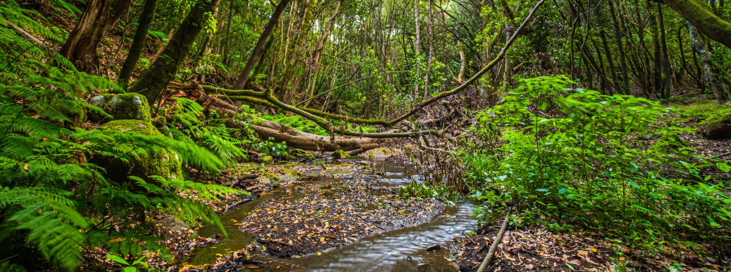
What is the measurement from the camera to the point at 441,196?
5.11 meters

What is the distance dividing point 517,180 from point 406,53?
619 inches

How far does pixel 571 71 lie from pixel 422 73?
150 inches

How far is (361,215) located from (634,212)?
11.7 ft

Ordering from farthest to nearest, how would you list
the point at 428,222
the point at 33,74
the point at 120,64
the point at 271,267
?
the point at 120,64
the point at 428,222
the point at 271,267
the point at 33,74

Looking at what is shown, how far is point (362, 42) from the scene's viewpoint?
20.9m

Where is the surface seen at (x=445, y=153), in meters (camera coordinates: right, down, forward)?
(1.45, 0.32, 5.04)

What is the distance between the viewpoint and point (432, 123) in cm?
1044

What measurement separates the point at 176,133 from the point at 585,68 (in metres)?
17.1

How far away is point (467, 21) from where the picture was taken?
1767cm

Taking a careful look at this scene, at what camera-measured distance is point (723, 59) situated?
8617 millimetres

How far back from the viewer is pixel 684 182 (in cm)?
428

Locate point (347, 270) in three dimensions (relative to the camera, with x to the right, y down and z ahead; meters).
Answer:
(-0.21, 1.54, 3.18)

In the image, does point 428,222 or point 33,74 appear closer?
point 33,74

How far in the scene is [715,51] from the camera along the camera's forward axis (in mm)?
8641

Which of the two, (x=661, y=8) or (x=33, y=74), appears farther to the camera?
(x=661, y=8)

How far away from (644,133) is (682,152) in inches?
12.6

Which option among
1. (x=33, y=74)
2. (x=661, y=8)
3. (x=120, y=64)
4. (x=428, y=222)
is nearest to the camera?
(x=33, y=74)

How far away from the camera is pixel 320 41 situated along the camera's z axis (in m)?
11.9

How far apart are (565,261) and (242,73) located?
901cm

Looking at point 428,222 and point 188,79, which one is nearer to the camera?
point 428,222

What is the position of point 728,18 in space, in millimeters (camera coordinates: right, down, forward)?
(9605, -3109, 7332)

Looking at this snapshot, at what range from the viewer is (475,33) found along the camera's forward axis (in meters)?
16.6
